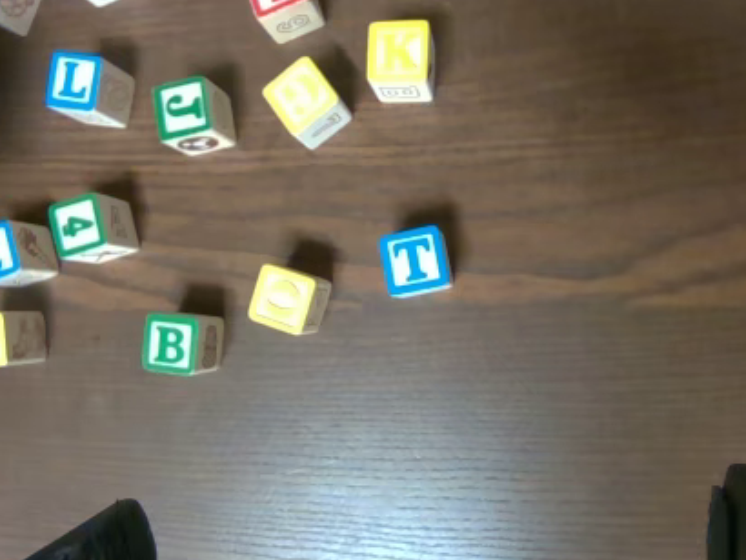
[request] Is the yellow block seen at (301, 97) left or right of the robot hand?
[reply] left
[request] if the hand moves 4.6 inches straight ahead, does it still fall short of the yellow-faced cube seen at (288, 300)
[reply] yes
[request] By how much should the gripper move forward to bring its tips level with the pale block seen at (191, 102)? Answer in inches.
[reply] 9.9 inches
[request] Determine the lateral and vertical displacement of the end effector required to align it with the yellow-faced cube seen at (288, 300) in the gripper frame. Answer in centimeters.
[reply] left by 6.5 centimeters, down by 4.6 centimeters
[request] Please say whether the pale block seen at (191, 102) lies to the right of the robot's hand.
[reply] no
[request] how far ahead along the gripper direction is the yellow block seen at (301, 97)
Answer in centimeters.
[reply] 24.4 centimeters
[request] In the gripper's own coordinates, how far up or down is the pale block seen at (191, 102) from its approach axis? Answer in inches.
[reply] up by 1.8 inches
